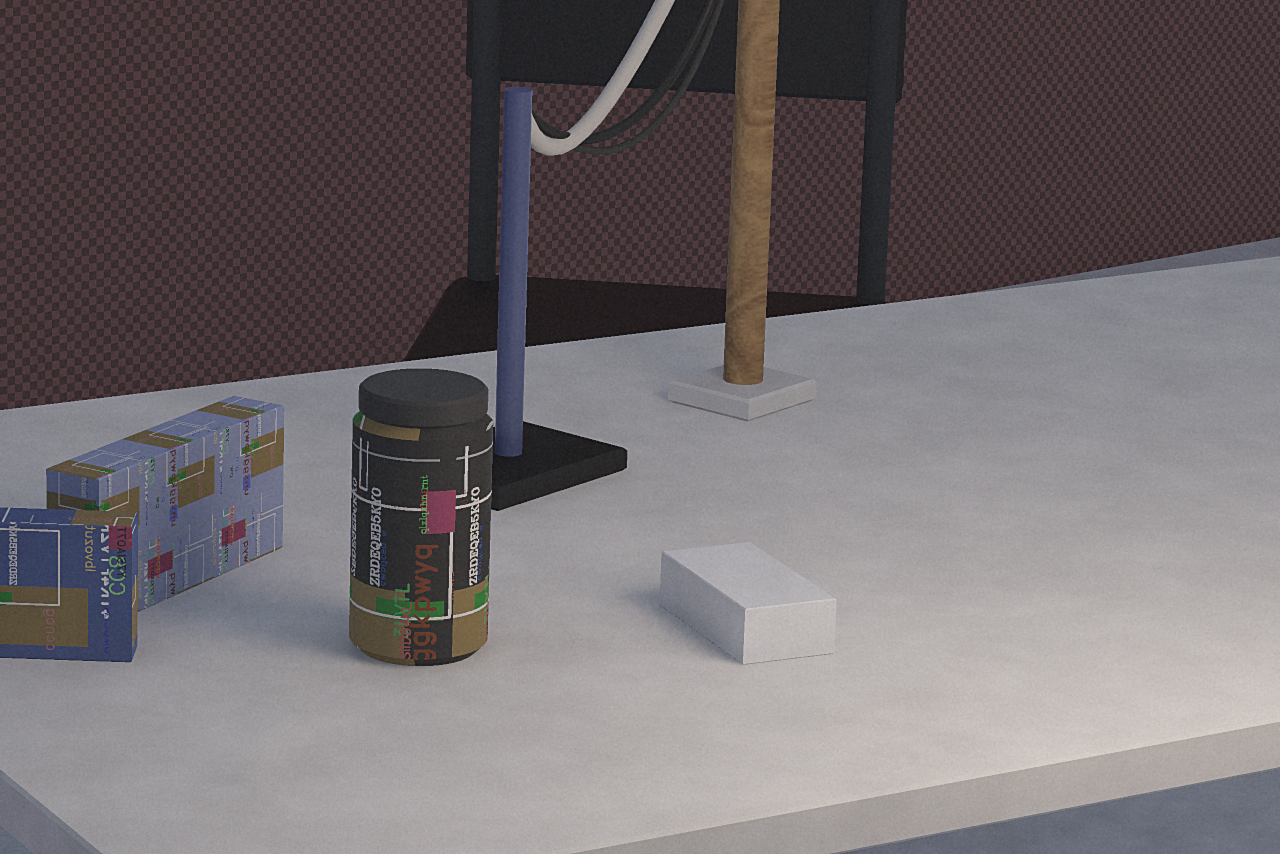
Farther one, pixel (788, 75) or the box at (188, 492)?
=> Pixel (788, 75)
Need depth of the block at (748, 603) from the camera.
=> Approximately 2.40 meters
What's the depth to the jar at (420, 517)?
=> Approximately 2.35 meters
